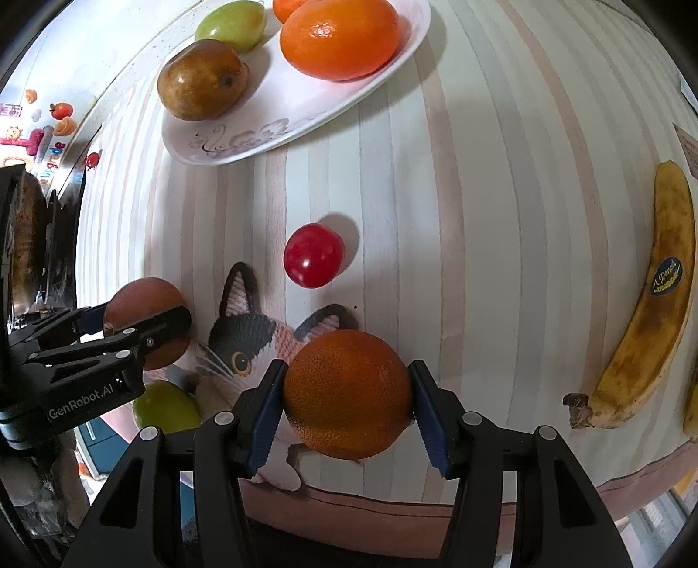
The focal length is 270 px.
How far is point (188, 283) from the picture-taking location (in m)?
0.19

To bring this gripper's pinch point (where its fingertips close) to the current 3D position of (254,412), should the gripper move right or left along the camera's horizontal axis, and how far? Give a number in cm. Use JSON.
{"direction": "left", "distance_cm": 3.1}

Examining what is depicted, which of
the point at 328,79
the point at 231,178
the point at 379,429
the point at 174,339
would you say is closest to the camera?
the point at 379,429

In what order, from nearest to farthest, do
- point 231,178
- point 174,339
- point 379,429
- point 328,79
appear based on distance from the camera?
1. point 379,429
2. point 328,79
3. point 174,339
4. point 231,178

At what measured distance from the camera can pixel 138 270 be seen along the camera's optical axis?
0.21 metres

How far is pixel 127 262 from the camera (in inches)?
8.71

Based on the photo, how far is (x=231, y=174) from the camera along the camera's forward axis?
0.17m

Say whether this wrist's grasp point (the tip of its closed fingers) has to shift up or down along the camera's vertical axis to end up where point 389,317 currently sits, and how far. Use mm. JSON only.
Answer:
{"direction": "up", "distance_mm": 25}

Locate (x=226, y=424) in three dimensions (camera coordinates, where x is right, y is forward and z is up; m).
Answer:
(-0.037, 0.070, -0.039)

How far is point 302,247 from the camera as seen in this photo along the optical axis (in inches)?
5.28

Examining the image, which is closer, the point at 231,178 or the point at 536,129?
the point at 536,129

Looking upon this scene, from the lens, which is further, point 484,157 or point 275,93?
point 275,93

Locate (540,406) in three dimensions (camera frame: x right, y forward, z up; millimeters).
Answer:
(114, 119, -65)

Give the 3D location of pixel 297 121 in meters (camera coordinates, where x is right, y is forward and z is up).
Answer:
(-0.030, 0.138, 0.108)

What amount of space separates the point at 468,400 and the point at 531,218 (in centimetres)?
10.6

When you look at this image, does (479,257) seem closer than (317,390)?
No

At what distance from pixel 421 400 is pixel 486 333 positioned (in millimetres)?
63

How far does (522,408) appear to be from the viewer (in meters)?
0.12

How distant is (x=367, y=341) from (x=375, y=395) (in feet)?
0.07

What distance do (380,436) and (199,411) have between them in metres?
0.18

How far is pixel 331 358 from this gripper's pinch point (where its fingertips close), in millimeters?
37

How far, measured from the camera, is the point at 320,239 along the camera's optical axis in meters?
0.14

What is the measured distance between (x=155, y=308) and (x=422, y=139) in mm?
191

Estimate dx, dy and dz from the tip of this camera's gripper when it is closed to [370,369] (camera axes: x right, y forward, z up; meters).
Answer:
(0.007, -0.036, 0.011)

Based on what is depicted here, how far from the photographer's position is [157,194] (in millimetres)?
199

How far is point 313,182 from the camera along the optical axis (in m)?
0.15

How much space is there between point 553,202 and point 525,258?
0.04 meters
